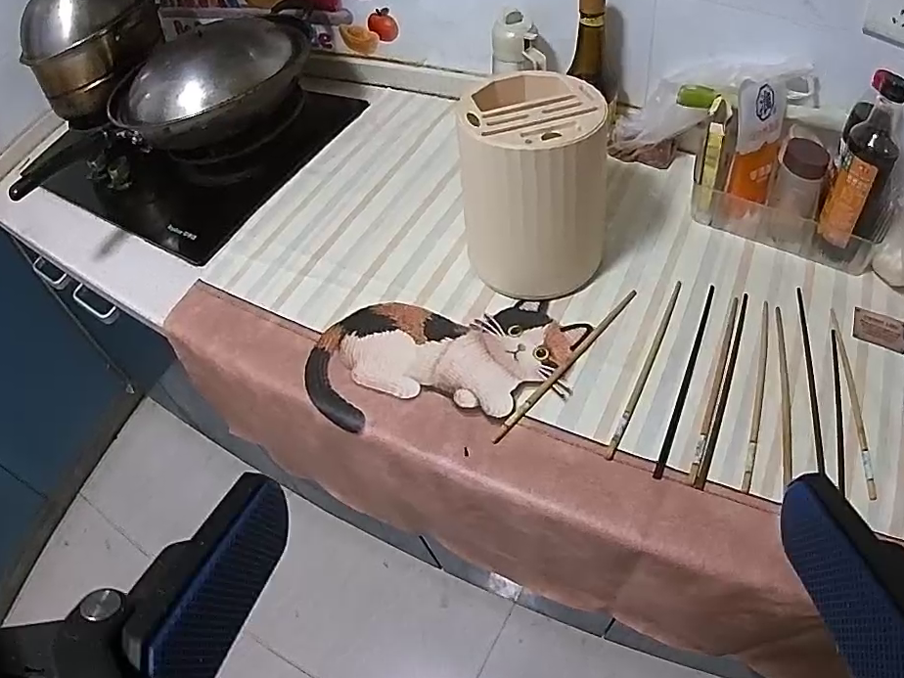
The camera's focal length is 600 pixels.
Question: Looking at this picture, how long is the cream cylindrical holder? In cm, please. Number only.
Answer: 23.7

Question: How much is the width of the cream cylindrical holder? In cm, please. Number only.
Answer: 13.9

Question: How much distance separates the camera from the cream cylindrical holder? In cm, please. Number only.
Answer: 51.8

